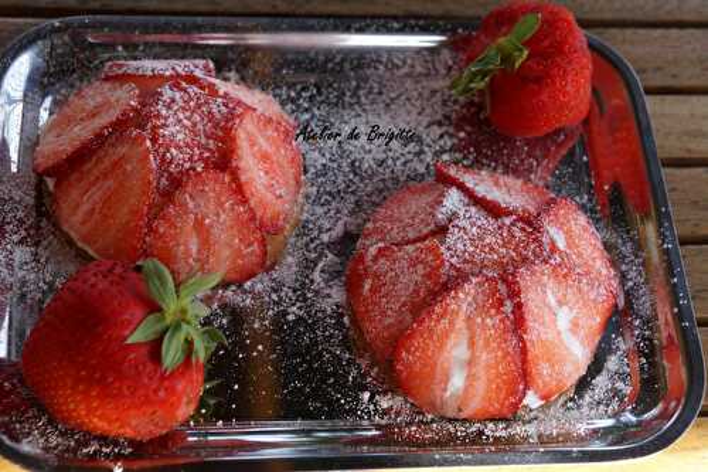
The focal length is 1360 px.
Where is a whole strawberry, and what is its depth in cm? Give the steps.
Location: (121, 350)
Endpoints: (34, 391), (218, 279)
Size in the image = sqrt((218 - 34)^2 + (391 - 279)^2) = 215 px
Physical size ≈ 5.5 cm
Depth = focal length * physical size / size in the image = 1360 * 5.5 / 215 = 34.8 cm
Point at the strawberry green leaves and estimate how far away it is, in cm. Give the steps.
Location: (177, 316)
Endpoints: (159, 261), (193, 359)
Size in the image = sqrt((193 - 159)^2 + (359 - 261)^2) = 104 px
Physical size ≈ 2.6 cm
Depth = focal length * physical size / size in the image = 1360 * 2.6 / 104 = 34.0 cm
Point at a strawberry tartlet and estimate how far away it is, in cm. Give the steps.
Location: (480, 292)
Endpoints: (350, 261), (605, 323)
Size in the image = sqrt((605 - 350)^2 + (323 - 261)^2) = 262 px
Physical size ≈ 7.4 cm
Depth = focal length * physical size / size in the image = 1360 * 7.4 / 262 = 38.4 cm
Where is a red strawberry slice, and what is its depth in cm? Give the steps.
Location: (463, 355)
Endpoints: (452, 417), (479, 277)
Size in the image = sqrt((479 - 452)^2 + (417 - 277)^2) = 143 px
Physical size ≈ 3.9 cm
Depth = focal length * physical size / size in the image = 1360 * 3.9 / 143 = 37.1 cm
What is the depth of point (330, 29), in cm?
44.2
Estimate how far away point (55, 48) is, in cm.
42.9
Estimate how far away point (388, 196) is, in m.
0.42
